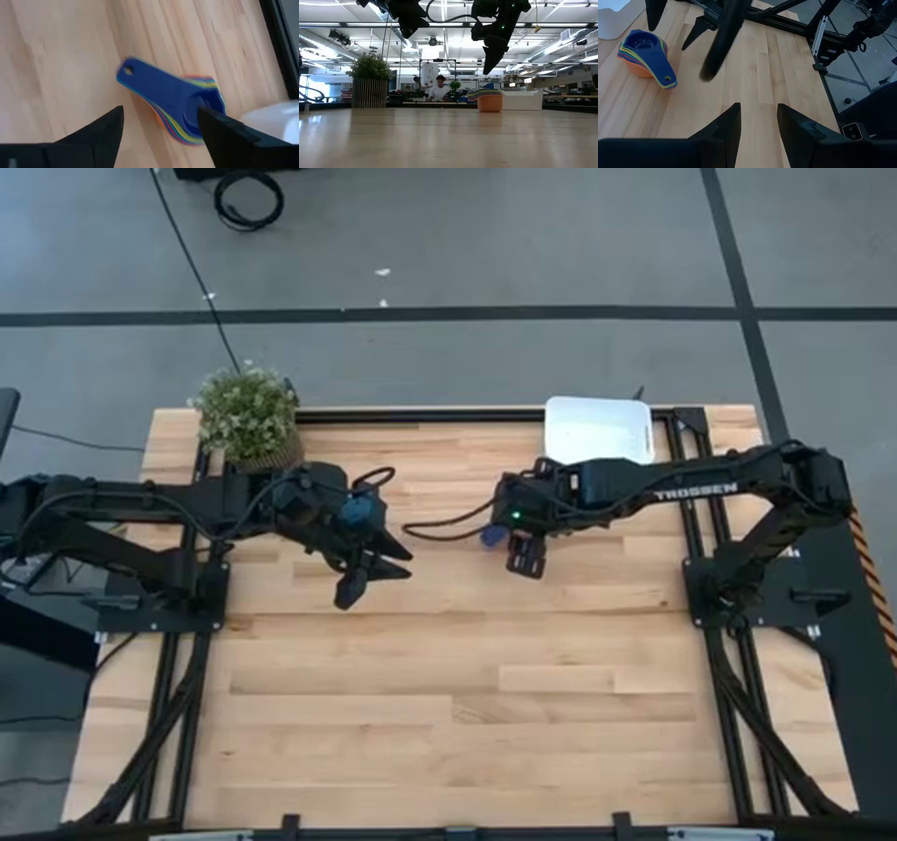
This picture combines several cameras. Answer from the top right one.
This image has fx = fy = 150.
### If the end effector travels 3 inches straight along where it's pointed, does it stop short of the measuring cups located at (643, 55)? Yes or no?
Yes.

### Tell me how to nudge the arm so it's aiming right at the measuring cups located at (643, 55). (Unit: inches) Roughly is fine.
left: 8; up: 1

